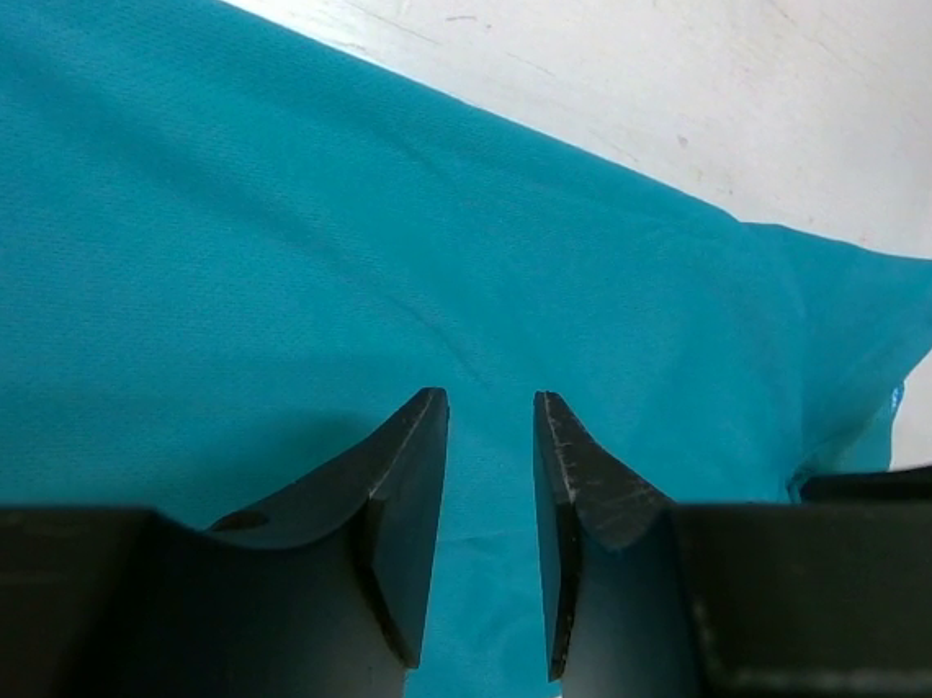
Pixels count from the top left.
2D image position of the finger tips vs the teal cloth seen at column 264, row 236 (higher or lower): lower
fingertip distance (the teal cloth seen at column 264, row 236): 7.2 centimetres
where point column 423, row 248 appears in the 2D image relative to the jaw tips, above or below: above
